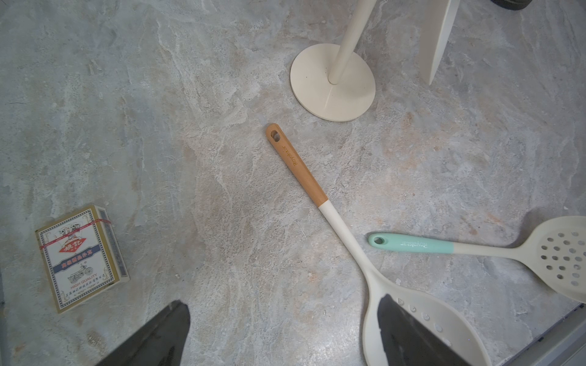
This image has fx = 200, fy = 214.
**Question:** Distance and direction, both horizontal and vertical, from the gripper's aim to the wood-handled cream slotted spoon at column 438, row 317?
**Answer:** right 189 mm, then down 153 mm

**Question:** Should the hand be moved left or right to match up with the wooden handle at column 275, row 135?
**Answer:** left

**Question:** In the image, to point at the wooden handle, up or down for the end effector?
**Answer:** up

**Question:** How far away along the pointing direction is the wooden handle from the gripper fingertips?
**Answer:** 220 mm

